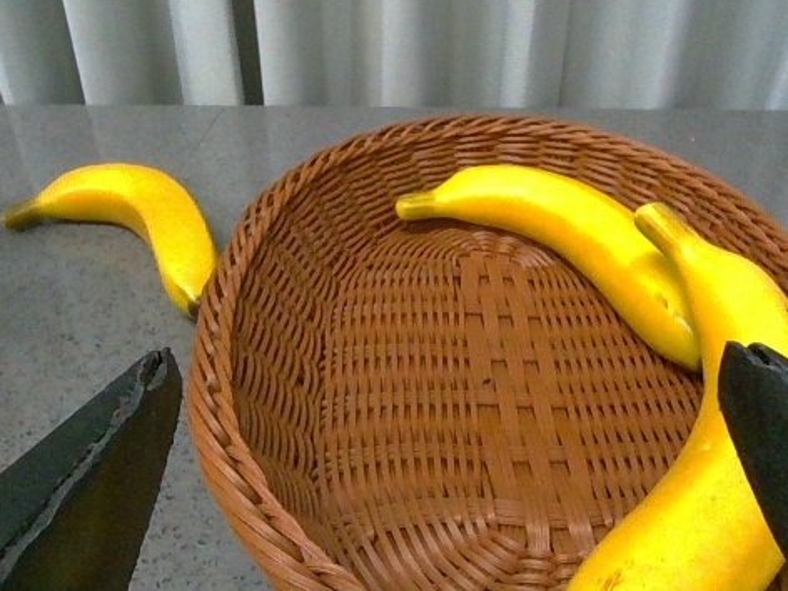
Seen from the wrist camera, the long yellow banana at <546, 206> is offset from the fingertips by 8.6 centimeters right.
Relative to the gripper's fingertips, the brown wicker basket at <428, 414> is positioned 1.4 centimeters right, 14.4 centimeters down and 12.5 centimeters forward.
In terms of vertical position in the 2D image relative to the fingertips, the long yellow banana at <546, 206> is further up.
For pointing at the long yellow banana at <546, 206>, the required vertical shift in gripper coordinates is down.
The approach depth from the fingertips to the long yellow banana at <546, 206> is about 24.6 centimeters.
